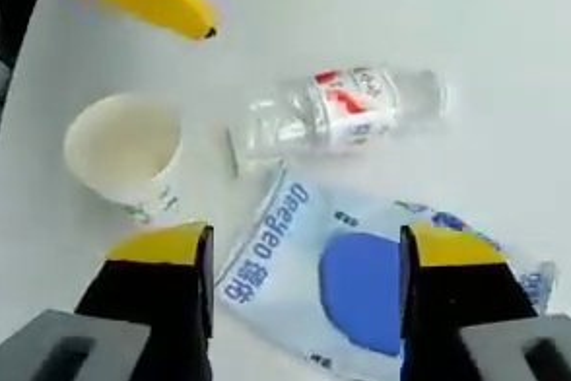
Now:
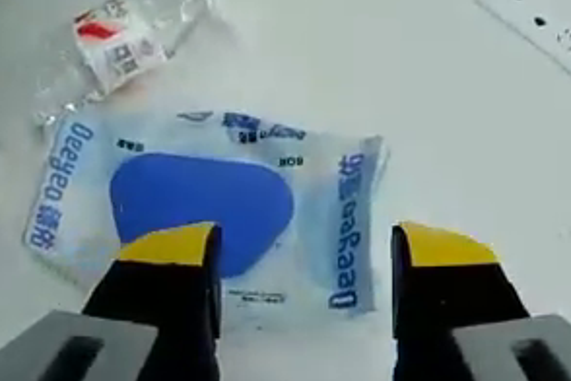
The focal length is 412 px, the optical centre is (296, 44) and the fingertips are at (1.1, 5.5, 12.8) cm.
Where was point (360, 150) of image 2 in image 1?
[537, 270]
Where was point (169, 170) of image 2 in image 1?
[377, 251]
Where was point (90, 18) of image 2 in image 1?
[336, 83]
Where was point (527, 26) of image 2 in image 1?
out of view
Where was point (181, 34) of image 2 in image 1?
[409, 119]
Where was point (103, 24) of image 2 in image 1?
[352, 96]
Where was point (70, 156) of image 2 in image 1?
[286, 217]
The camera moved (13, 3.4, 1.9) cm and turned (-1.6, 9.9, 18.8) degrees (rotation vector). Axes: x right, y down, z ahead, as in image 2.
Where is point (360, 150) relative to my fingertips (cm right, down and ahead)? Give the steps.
Match in image 1: (537, 270)
Lens distortion: too large to triangulate
Depth ≈ 22.3 cm
Right of the camera ≈ 3.5 cm
Down from the camera ≈ 5.9 cm
From the fingertips = (right, down, depth) - fingertips = (3.5, 5.9, 22.3) - (1.1, 5.5, 12.8) = (2.4, 0.4, 9.5) cm
Would the fingertips close on that exact spot? no
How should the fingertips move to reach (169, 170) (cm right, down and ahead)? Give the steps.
Match in image 1: (377, 251)
Lens distortion: too large to triangulate
Depth ≈ 22.8 cm
Right of the camera ≈ -7.5 cm
Down from the camera ≈ 7.5 cm
From the fingertips = (right, down, depth) - fingertips = (-7.5, 7.5, 22.8) - (1.1, 5.5, 12.8) = (-8.6, 2.0, 10.0) cm
Would the fingertips close on that exact spot? no
